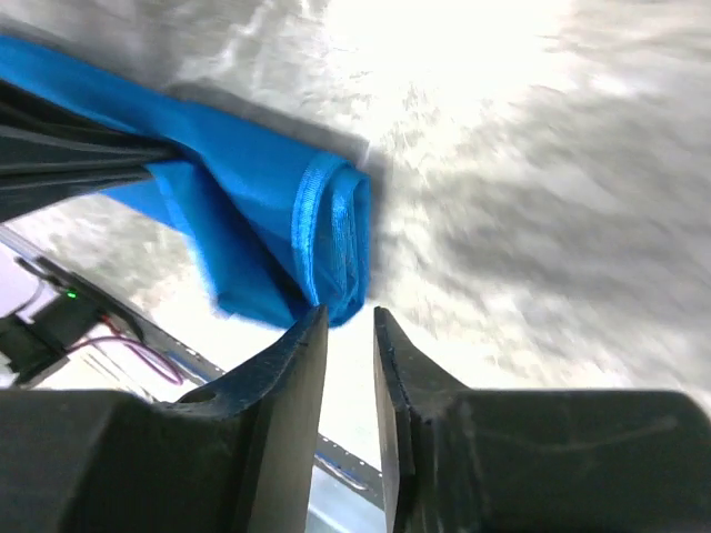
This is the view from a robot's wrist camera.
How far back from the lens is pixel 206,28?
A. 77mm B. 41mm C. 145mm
C.
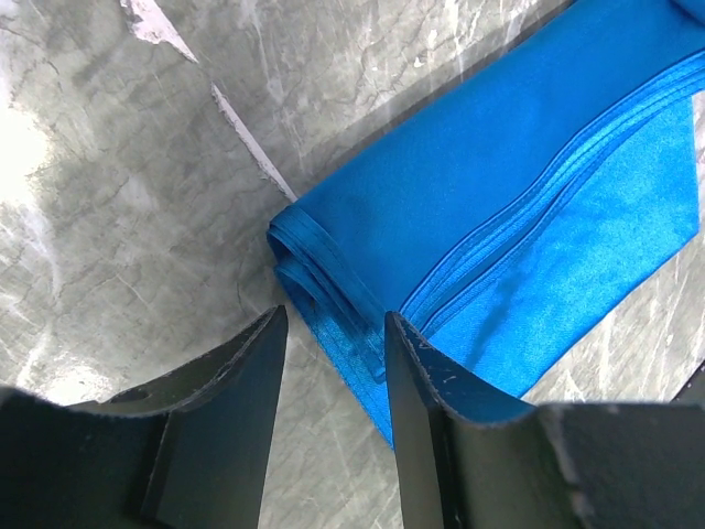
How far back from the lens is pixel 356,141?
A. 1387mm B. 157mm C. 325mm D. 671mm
B.
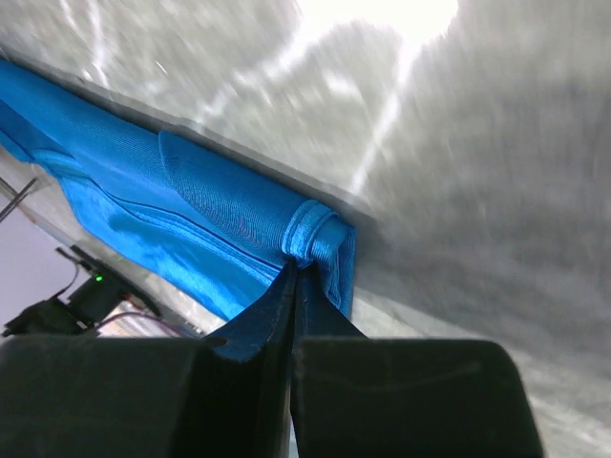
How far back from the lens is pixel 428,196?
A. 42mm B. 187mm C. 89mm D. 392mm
C.
